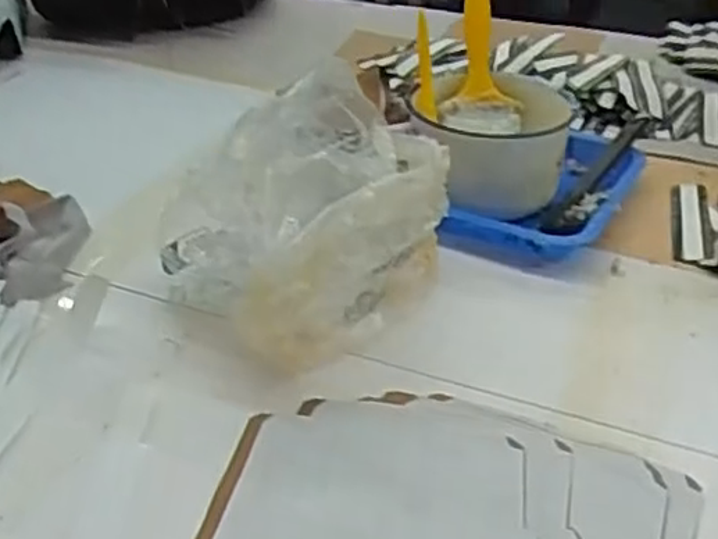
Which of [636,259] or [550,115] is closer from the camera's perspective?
[636,259]

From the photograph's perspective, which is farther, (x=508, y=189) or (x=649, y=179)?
(x=649, y=179)

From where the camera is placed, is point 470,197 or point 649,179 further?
point 649,179

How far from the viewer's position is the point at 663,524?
1.589 feet

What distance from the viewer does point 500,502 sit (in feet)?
1.580

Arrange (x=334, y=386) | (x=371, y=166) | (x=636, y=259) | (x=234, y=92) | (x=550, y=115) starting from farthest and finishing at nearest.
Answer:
(x=234, y=92), (x=550, y=115), (x=636, y=259), (x=371, y=166), (x=334, y=386)

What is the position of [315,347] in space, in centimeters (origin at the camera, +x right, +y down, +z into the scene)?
(-3.0, 5.4, 59.7)

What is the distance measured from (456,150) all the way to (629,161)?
0.169 m

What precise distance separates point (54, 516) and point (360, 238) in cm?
25.7

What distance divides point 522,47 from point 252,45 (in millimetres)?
332

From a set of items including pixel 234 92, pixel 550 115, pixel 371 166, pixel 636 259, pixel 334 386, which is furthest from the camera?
pixel 234 92

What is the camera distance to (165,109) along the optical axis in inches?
37.10

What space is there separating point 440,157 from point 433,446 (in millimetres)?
193

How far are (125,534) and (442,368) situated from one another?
9.40 inches

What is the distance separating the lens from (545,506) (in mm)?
482

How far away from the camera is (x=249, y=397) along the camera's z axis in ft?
1.839

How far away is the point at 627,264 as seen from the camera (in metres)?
0.695

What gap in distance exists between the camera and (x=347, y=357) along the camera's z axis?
23.39 inches

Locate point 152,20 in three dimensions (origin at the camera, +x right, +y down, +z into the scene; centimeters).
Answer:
(-25.6, -30.8, 105.8)

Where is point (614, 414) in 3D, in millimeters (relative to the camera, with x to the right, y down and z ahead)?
(164, 93, 564)

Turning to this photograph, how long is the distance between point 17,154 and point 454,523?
1.857ft

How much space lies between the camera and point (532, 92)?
0.793 meters

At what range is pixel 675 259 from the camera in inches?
27.79
